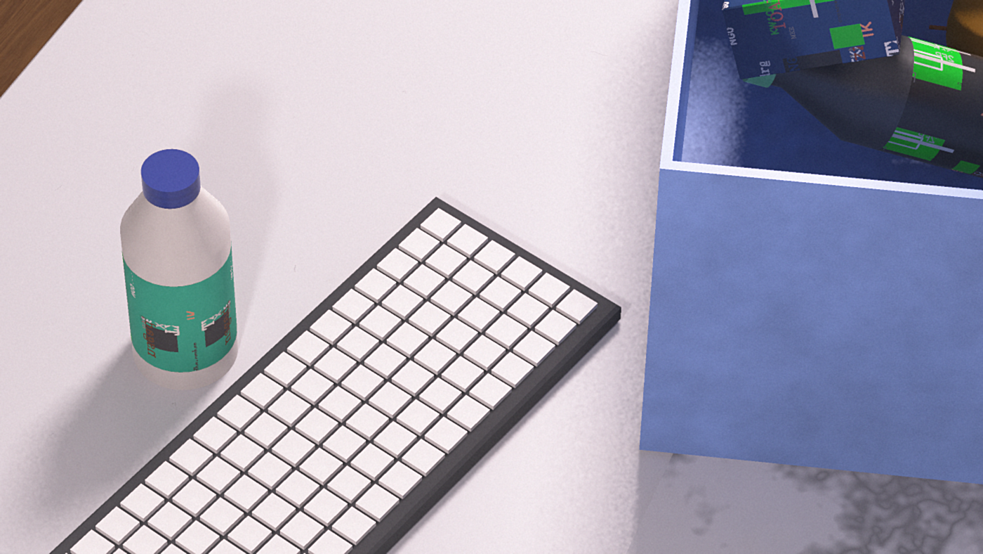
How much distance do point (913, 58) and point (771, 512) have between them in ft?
0.881

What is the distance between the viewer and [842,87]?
186.0cm

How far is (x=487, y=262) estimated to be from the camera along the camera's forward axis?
1.877 meters

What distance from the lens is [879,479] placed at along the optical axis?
180.1 centimetres

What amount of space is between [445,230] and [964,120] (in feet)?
0.956

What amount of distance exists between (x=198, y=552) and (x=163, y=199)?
0.181m

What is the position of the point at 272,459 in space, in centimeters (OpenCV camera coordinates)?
(-11.4, 9.5, 178.6)

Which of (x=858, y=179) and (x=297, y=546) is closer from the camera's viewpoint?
(x=858, y=179)

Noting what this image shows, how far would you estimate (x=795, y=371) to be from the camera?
1749 millimetres

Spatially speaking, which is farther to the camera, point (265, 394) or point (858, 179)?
point (265, 394)

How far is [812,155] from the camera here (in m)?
1.949

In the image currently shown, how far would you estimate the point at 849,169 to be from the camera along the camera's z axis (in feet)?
6.375

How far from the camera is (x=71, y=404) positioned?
72.04 inches

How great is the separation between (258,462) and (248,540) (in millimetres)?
51

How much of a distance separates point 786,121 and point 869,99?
116 mm

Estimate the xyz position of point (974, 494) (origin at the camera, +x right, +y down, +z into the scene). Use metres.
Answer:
(0.254, 0.114, 1.796)

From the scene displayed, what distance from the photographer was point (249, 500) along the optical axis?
1.768 meters

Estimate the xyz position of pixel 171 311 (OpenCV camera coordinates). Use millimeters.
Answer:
(-168, 18, 1788)

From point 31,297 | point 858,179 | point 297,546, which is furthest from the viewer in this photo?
point 31,297

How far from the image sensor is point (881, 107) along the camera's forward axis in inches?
73.19

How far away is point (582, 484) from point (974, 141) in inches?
11.53

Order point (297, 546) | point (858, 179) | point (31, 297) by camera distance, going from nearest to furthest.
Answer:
point (858, 179)
point (297, 546)
point (31, 297)
